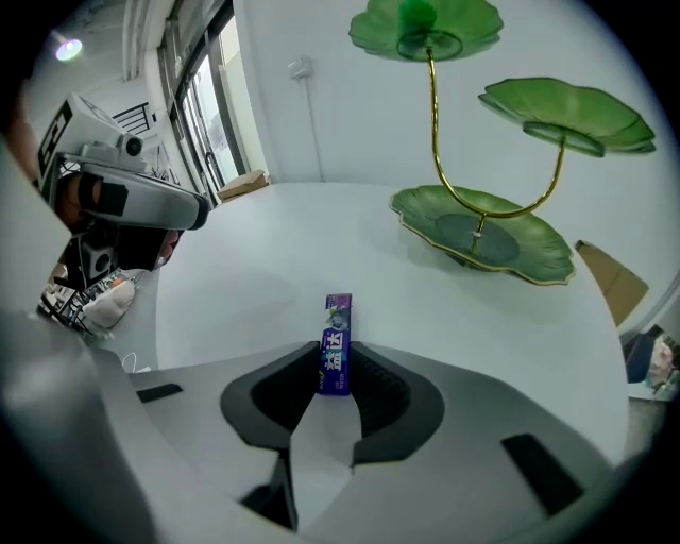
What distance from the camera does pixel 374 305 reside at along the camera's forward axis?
0.151m

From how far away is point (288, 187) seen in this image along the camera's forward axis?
25.32 inches

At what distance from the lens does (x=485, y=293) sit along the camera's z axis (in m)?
0.134

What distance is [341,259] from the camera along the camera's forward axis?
0.690 ft

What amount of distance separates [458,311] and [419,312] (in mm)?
40

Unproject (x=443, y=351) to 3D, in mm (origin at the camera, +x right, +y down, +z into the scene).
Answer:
(86, 68, 106)

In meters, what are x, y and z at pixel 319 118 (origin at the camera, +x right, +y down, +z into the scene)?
(-0.068, -0.604, 0.512)

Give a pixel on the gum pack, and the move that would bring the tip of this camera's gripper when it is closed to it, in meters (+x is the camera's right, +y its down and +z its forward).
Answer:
(337, 358), offset (0.008, 0.009, -0.007)

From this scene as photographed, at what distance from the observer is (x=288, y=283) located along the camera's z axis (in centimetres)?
19.0

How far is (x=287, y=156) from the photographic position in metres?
0.715

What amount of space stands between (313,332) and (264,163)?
1.677 m

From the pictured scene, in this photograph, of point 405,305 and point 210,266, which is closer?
point 405,305

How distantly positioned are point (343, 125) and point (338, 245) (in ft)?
1.854

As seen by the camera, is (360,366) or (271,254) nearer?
(360,366)

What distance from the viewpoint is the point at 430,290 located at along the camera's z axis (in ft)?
0.497

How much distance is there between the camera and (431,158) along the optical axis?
41.2 cm

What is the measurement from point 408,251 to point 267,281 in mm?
191

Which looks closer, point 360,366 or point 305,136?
point 360,366
